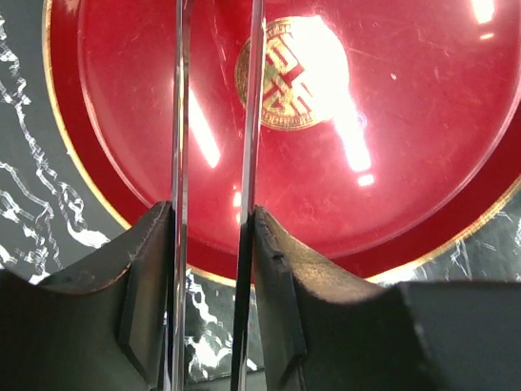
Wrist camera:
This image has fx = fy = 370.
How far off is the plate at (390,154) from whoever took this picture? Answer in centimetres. 24.6 cm.
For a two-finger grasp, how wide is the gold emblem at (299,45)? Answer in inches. 2.0 in.
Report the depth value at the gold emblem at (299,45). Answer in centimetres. 22.7 cm.
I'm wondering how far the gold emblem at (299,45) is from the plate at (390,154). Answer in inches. 3.7 in.
